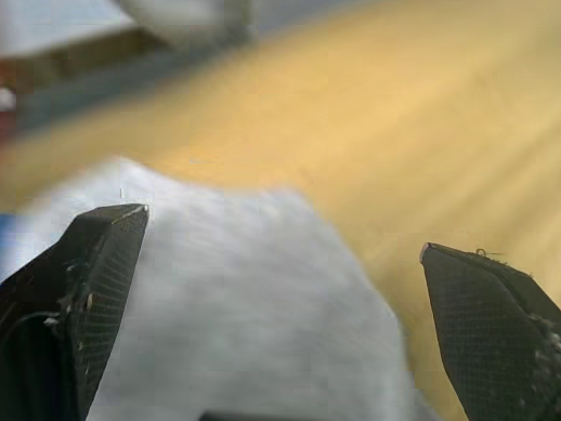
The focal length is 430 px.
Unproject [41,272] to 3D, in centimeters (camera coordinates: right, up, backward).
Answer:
(-3.9, -1.0, -6.6)

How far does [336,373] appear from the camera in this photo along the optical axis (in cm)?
11.5

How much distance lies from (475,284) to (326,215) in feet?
0.257

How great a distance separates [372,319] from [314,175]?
0.209 ft

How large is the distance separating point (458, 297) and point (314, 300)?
0.159 ft

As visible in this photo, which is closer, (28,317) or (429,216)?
(28,317)

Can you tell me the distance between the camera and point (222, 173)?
16.5 centimetres

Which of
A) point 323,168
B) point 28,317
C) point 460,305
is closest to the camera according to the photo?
point 28,317

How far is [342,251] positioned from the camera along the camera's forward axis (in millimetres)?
148

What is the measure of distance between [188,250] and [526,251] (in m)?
0.123

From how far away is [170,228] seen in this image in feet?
0.446

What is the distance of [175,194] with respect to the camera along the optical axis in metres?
0.150

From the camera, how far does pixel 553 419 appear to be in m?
0.063

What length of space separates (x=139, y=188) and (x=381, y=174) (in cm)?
9.6

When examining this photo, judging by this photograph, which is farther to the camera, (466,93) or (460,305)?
(466,93)

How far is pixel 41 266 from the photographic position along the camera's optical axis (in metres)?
0.067

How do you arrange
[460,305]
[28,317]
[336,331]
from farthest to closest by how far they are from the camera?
1. [336,331]
2. [460,305]
3. [28,317]

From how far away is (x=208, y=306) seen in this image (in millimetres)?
119

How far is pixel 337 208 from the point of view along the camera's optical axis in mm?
162

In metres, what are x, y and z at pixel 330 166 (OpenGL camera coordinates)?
(0.020, 0.018, -0.176)

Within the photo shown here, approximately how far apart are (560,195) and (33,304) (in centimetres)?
19.2

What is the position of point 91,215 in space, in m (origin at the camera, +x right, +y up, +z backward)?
(-0.038, -0.001, -0.083)

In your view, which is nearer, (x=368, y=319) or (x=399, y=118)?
(x=368, y=319)
